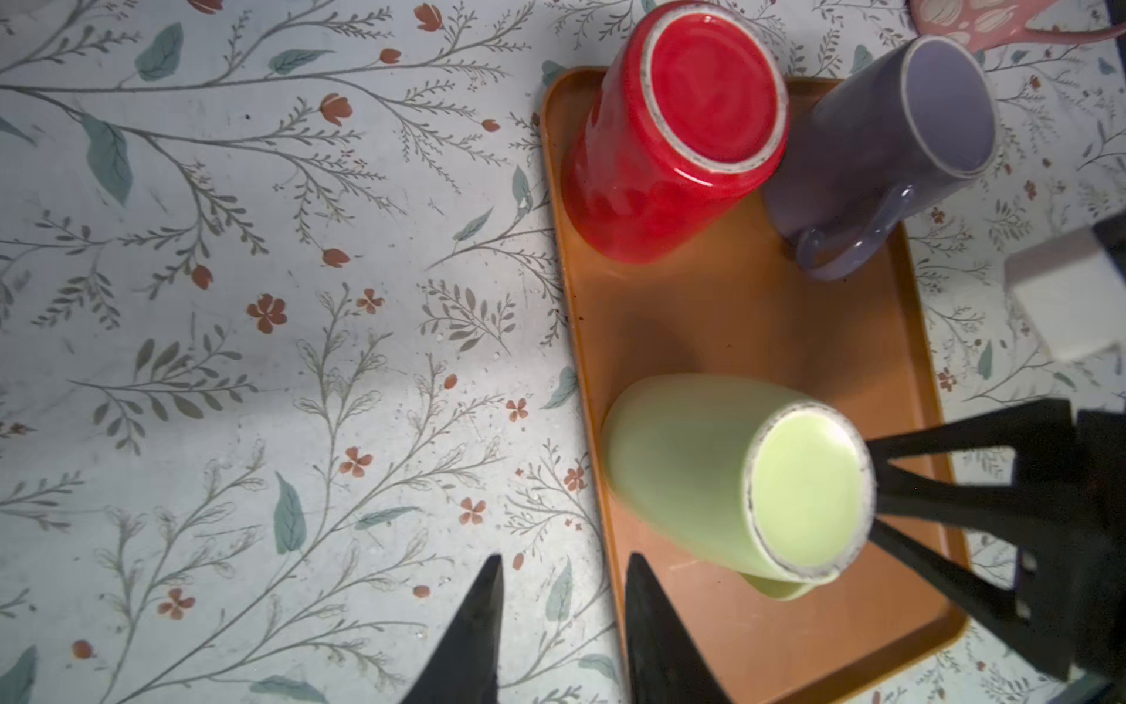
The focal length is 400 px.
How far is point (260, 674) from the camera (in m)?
0.18
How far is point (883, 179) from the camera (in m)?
0.21
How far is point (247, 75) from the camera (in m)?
0.20
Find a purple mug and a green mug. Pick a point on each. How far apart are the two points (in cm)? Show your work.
Purple mug: at (897, 140), depth ≈ 19.9 cm
Green mug: at (736, 463), depth ≈ 13.7 cm
Offset in the image plane ≈ 17.3 cm
Depth offset = 19.9 - 13.7 = 6.2 cm
Distance = √(offset in the image plane² + depth offset²) = √(17.3² + 6.2²) = 18.4 cm
